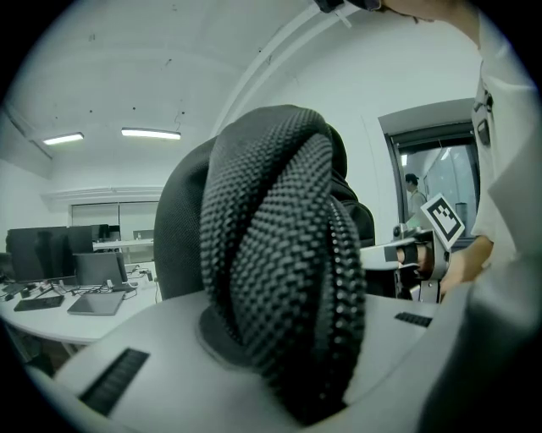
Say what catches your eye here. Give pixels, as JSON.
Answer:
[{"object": "padded mesh strap", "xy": [272, 254]}]

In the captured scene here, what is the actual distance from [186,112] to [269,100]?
1.68 metres

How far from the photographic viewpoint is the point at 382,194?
60.2 centimetres

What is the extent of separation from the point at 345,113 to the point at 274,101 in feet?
3.47

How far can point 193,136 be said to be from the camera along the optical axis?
2397mm

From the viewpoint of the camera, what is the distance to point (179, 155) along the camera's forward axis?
275.8cm

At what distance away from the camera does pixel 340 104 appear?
2.383 ft

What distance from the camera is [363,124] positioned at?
0.62m

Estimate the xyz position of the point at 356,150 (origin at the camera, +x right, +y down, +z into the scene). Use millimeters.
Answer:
(550, -425, 704)

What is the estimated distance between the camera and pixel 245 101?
4.321ft

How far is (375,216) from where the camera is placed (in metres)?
0.65

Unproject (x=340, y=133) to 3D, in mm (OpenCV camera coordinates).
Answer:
(493, -596, 768)

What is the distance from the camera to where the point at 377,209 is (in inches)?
25.00

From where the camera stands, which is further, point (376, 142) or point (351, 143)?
point (351, 143)

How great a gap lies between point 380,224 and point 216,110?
9.784 feet

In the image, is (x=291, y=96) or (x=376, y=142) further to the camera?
(x=291, y=96)

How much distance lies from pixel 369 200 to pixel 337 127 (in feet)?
1.93
